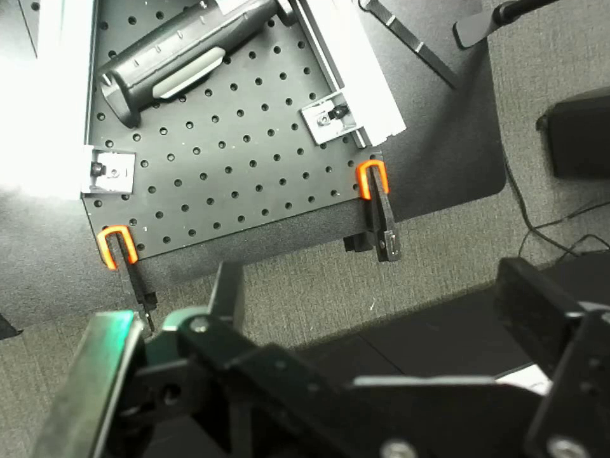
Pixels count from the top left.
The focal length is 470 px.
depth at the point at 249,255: 52.7 centimeters
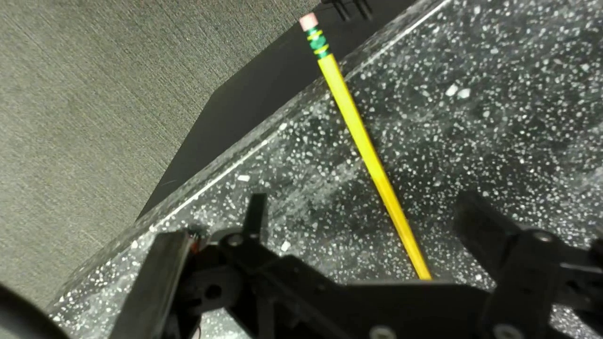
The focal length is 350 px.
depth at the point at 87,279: 19.1 centimeters
